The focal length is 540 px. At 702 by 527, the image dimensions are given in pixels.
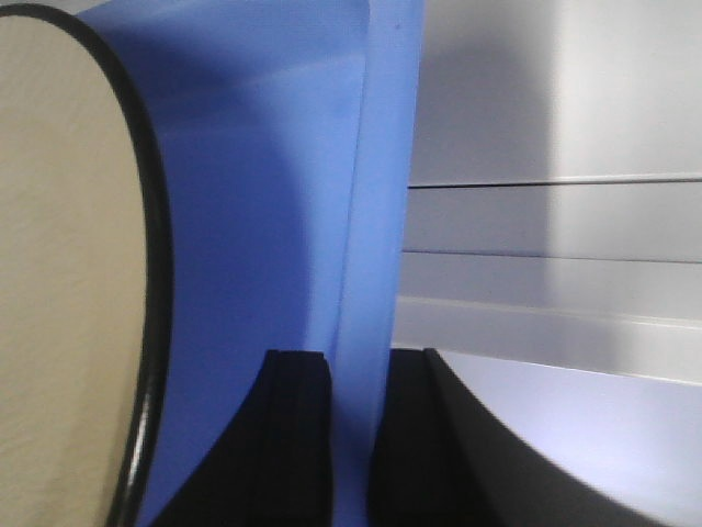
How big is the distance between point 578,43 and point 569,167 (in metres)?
0.065

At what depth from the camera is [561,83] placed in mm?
276

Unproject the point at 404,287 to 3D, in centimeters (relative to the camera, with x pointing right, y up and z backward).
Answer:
(3.0, -2.4, -30.1)

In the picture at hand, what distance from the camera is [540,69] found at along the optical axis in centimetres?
28.1

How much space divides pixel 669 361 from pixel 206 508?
236 millimetres

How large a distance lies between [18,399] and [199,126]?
0.365 ft

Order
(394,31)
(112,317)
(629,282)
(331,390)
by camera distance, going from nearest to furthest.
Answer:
1. (331,390)
2. (394,31)
3. (112,317)
4. (629,282)

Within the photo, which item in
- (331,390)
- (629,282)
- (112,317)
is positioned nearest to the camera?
(331,390)

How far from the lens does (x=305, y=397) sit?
0.287 feet

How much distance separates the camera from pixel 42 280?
17.9 centimetres

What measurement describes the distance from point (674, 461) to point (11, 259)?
28.9 cm

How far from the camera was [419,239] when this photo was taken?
299 mm

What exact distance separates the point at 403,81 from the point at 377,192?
0.080 ft

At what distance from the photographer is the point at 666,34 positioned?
0.847 feet

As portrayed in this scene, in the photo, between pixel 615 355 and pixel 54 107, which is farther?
pixel 615 355

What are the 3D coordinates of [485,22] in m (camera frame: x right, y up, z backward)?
(0.073, 0.121, -0.297)

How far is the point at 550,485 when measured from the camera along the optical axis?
6.5 cm

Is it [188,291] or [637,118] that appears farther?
[637,118]

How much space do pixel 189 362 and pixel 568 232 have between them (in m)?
0.184

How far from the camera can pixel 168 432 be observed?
0.578 ft

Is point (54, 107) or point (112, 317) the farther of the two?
point (54, 107)

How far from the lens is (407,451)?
0.262 feet

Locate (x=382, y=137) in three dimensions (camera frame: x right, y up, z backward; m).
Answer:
(0.006, 0.021, -0.109)
